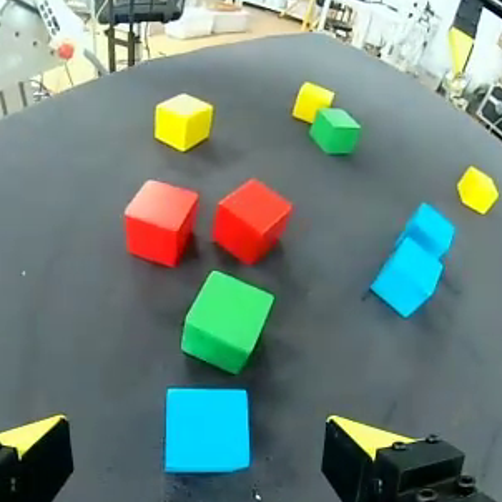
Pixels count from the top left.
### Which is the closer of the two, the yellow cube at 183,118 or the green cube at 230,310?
green cube

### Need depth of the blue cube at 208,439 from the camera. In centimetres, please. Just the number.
11.8

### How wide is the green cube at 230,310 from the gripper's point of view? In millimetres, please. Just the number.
30

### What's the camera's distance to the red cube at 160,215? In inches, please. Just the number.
6.6

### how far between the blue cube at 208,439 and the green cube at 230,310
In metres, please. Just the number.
0.054

